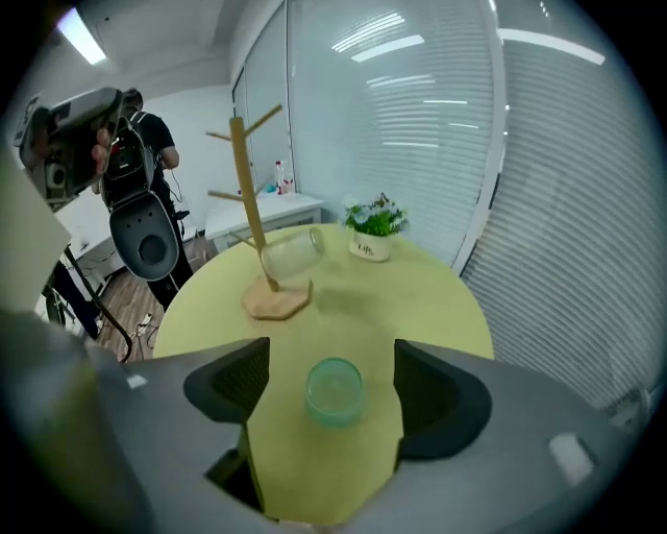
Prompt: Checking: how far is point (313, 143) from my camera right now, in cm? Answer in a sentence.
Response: Point (313, 143) appears at a camera distance of 75 cm.

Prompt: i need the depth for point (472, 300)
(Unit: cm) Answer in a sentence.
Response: The distance between the lens and point (472, 300) is 30 cm.

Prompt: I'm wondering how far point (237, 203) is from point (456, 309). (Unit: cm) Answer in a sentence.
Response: The real-world distance between point (456, 309) and point (237, 203) is approximately 120 cm.

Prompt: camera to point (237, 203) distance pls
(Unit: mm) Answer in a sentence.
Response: Seen from the camera, point (237, 203) lies at a depth of 901 mm.

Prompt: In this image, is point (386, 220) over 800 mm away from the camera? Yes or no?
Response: no

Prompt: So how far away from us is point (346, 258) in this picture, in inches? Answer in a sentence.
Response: From the lens, point (346, 258) is about 18 in away.

